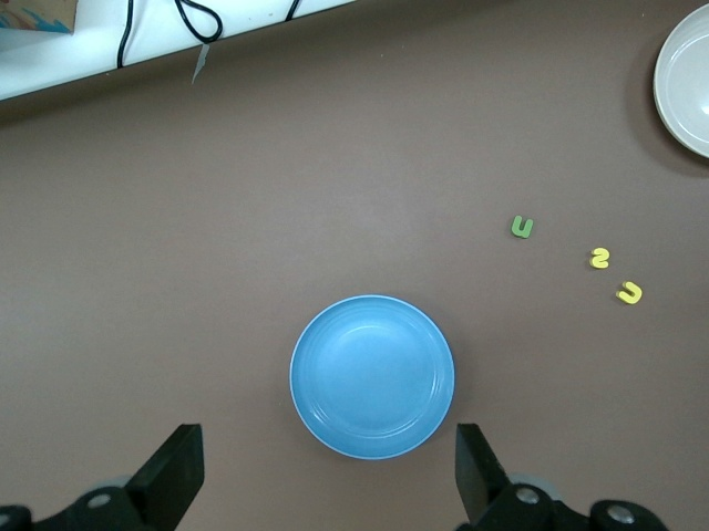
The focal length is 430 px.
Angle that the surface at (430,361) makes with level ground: 16°
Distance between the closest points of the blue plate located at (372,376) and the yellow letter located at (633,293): 8.6 inches
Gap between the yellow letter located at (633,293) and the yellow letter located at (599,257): 1.1 inches
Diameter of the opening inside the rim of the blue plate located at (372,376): 7.3 inches
